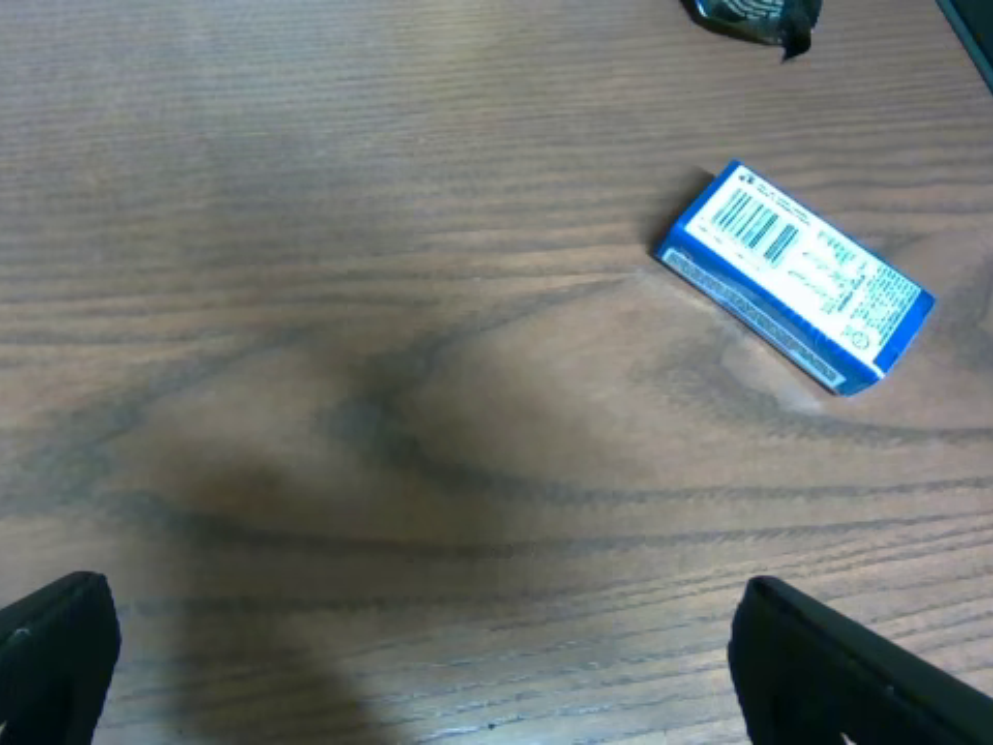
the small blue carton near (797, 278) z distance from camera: 20.5 centimetres
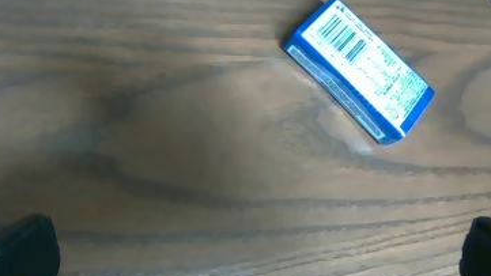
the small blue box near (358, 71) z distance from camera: 22.4 centimetres
